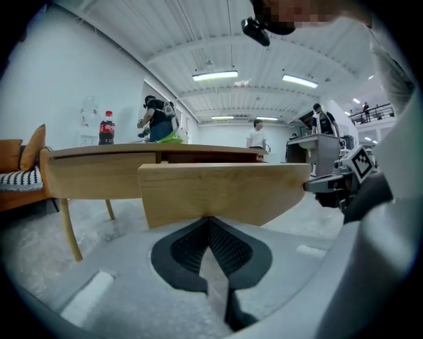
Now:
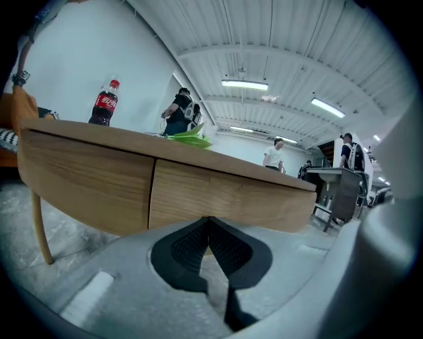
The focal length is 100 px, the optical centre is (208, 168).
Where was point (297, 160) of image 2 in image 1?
[281, 135]
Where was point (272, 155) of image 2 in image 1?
[254, 136]
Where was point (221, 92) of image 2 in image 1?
[194, 87]
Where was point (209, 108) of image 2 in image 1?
[186, 104]
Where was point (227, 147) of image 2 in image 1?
[212, 138]
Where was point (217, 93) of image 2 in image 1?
[191, 89]
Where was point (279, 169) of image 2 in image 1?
[263, 147]
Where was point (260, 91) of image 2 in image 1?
[231, 79]
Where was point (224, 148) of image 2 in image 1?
[209, 140]
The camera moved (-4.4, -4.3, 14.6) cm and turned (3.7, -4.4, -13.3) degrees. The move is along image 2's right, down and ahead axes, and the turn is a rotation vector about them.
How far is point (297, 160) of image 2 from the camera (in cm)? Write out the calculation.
Match in image 1: (281, 135)
Lens distortion: too large to triangulate
Depth ≈ 453.2 cm
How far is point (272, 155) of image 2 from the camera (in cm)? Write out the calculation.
Match in image 1: (254, 136)
Lens distortion: too large to triangulate
Depth ≈ 207.8 cm
